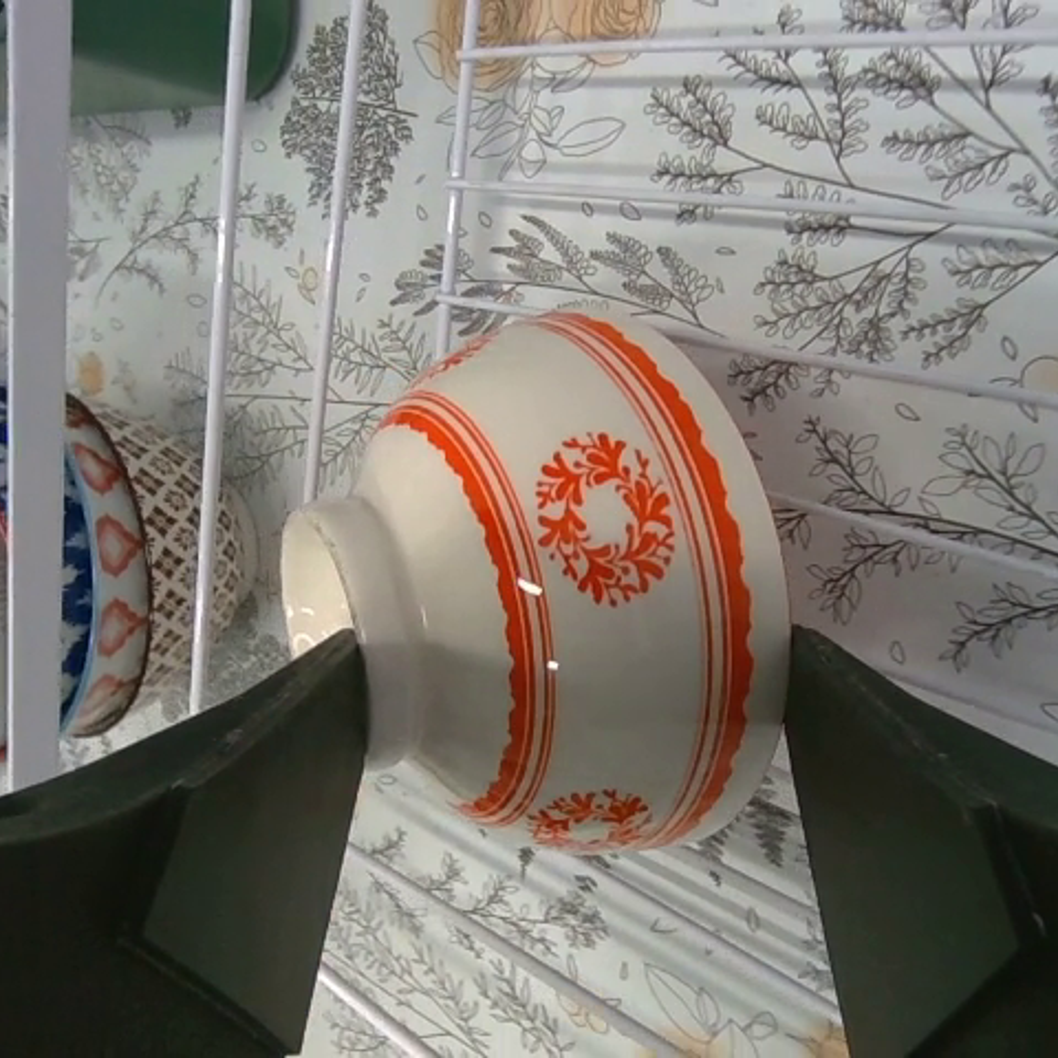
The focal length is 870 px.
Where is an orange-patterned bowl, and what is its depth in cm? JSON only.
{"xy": [549, 560], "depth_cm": 13.3}
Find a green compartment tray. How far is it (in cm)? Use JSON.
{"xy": [142, 54], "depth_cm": 24.4}
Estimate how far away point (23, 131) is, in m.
0.157
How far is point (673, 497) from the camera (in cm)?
13.8
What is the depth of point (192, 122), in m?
0.311
